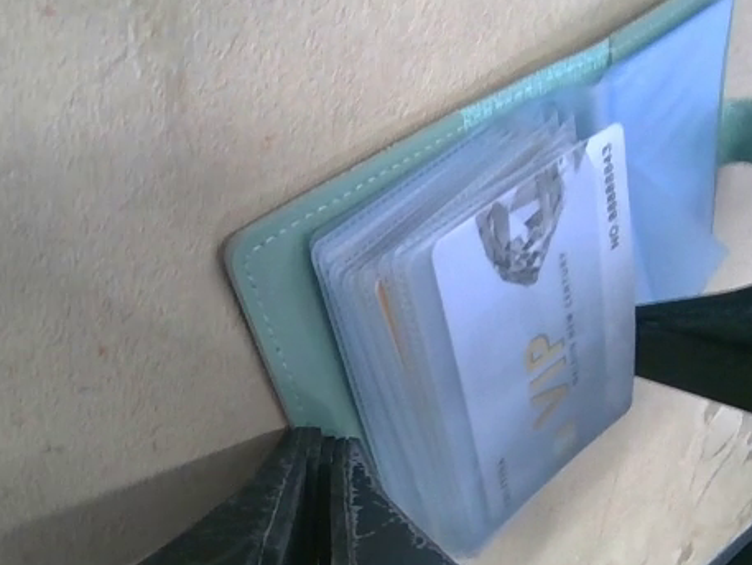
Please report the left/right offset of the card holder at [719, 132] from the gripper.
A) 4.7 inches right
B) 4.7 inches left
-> A
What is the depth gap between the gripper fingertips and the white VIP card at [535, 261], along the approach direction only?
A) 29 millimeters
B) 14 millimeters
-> A
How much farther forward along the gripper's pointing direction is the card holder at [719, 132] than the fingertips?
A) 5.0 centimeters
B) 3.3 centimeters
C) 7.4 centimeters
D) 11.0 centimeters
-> D
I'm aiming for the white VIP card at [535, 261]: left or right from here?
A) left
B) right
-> B
